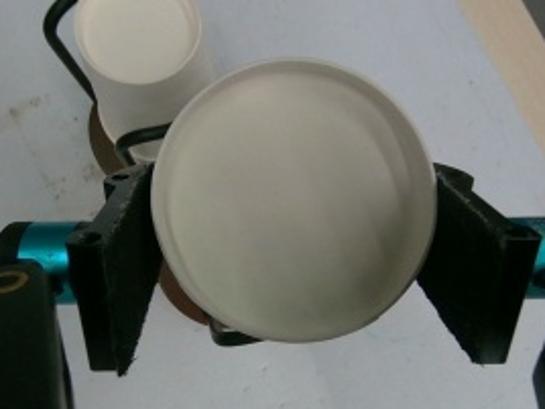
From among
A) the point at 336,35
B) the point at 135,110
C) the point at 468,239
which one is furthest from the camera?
the point at 336,35

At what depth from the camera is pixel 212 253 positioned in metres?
0.095

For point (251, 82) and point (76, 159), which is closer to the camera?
point (251, 82)

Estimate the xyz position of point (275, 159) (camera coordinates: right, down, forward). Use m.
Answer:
(0.001, -0.010, 0.098)

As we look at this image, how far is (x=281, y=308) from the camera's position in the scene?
3.71 inches

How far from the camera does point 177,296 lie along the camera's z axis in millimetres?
303

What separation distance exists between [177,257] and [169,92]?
0.120m

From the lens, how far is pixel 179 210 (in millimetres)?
96

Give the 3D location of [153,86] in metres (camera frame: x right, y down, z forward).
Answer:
(-0.051, -0.050, 0.186)

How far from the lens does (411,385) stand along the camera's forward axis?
0.330m

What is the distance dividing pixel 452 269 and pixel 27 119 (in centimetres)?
32.1

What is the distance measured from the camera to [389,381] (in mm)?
328

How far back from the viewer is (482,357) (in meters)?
0.085

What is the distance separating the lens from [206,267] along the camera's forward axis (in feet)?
0.310

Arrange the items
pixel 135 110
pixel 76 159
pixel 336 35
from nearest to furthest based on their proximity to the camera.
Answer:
pixel 135 110 → pixel 76 159 → pixel 336 35

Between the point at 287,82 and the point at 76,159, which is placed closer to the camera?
the point at 287,82

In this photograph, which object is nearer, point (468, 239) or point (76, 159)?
point (468, 239)

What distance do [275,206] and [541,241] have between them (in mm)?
50

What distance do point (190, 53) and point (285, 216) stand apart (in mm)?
120

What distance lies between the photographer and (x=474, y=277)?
0.279 feet

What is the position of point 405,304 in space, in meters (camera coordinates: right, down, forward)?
(0.101, 0.076, 0.339)

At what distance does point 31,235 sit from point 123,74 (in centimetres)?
11.8
